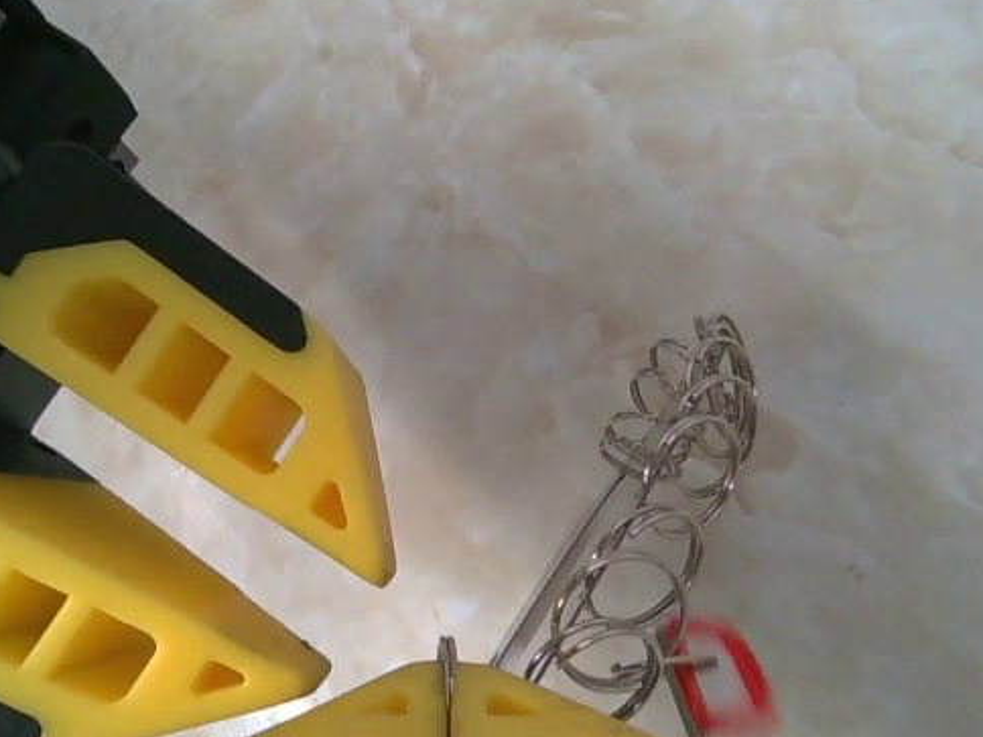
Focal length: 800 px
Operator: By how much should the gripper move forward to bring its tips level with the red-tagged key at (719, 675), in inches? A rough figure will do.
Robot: ~3 inches
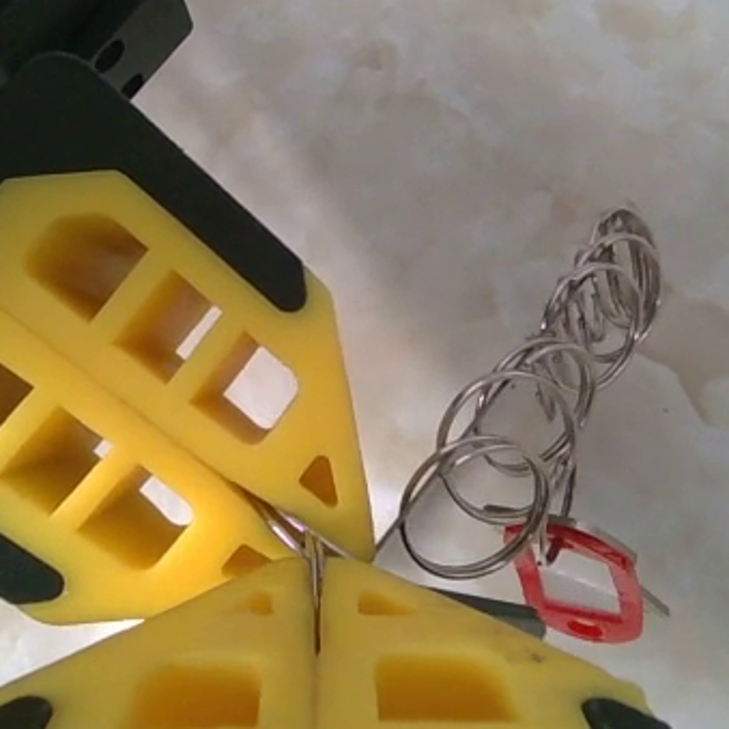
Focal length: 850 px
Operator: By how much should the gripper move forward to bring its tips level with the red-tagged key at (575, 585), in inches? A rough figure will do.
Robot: ~3 inches
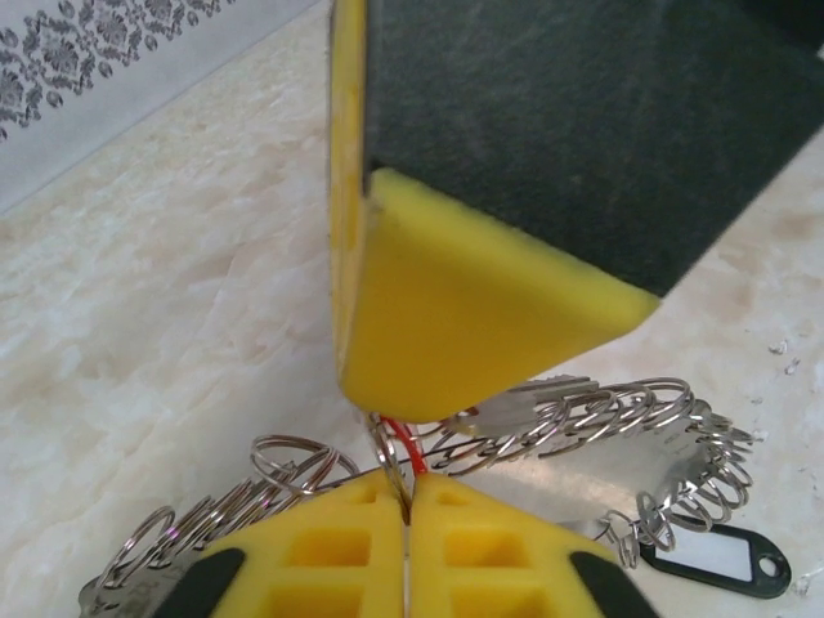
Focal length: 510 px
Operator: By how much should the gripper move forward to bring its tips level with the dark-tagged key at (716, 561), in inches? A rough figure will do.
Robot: ~2 inches
